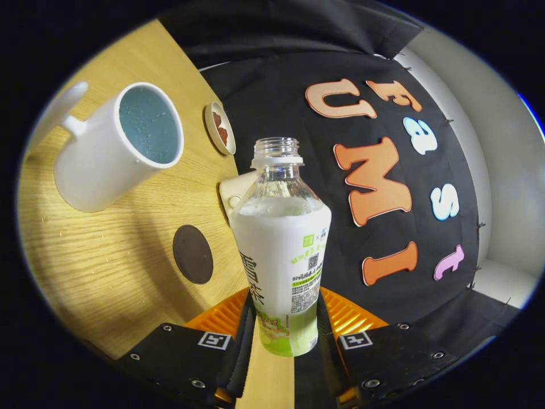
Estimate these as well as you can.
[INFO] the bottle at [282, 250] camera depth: 8.4 cm
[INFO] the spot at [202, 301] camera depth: 21.4 cm
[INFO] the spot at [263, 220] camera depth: 8.2 cm
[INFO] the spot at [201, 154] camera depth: 39.1 cm
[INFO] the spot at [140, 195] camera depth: 19.3 cm
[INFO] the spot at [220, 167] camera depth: 46.9 cm
